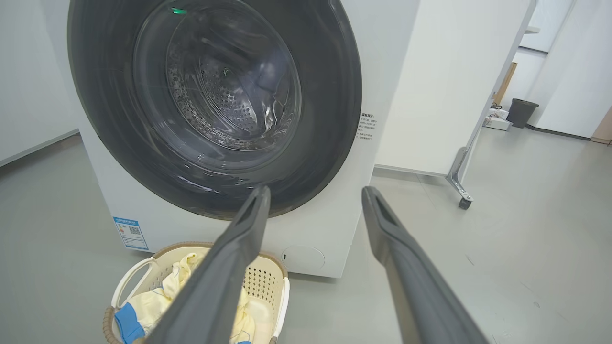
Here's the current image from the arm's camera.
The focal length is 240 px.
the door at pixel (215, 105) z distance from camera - 450 mm
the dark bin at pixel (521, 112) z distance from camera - 2412 mm
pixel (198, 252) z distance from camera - 510 mm
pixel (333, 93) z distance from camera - 339 mm
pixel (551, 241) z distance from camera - 894 mm
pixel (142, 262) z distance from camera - 447 mm
